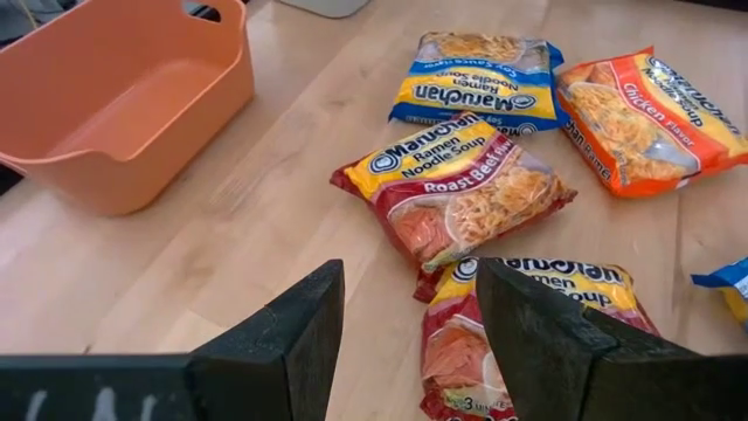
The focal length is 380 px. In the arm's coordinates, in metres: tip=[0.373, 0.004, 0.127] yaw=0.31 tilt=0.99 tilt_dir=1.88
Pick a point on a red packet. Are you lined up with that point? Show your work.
Red packet: pixel (458, 351)
Where the gripper would land if lowered straight down: (395, 385)
Error right in the image ≈ 0.027 m
Error up in the image ≈ 0.003 m
Image right, in the arm's axes = (cos(yaw), sin(yaw)) = (cos(0.31), sin(0.31)) = (0.952, 0.305)
Image up, in the arm's axes = (-sin(yaw), cos(yaw)) = (-0.305, 0.952)
Move = error right * image right + error up * image up = 0.027 * (0.952, 0.305) + 0.003 * (-0.305, 0.952) = (0.025, 0.011) m
Target = tip + move = (0.373, 0.004) + (0.025, 0.011) = (0.398, 0.015) m
Distance to move = sqrt(0.025^2 + 0.011^2) = 0.027 m
Lined up (within 0.02 m)? 0.027 >= 0.02, so no
